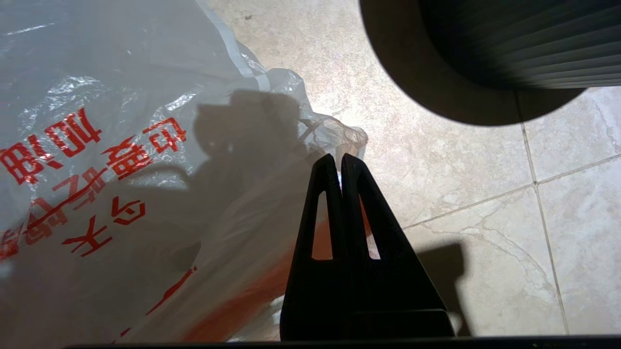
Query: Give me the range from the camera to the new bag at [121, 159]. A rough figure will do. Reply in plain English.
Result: Seen from the camera, the new bag at [121, 159] lies at a depth of 19 cm.
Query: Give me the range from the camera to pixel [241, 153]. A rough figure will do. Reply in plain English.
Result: Seen from the camera, pixel [241, 153] lies at a depth of 21 cm.
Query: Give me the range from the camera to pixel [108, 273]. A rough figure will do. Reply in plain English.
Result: Seen from the camera, pixel [108, 273] lies at a depth of 19 cm.
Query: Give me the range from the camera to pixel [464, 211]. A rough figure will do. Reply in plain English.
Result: Seen from the camera, pixel [464, 211] lies at a depth of 33 cm.
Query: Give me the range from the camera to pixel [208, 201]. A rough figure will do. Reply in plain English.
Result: Seen from the camera, pixel [208, 201] lies at a depth of 20 cm.
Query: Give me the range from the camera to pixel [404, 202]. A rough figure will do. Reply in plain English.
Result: Seen from the camera, pixel [404, 202] lies at a depth of 33 cm.
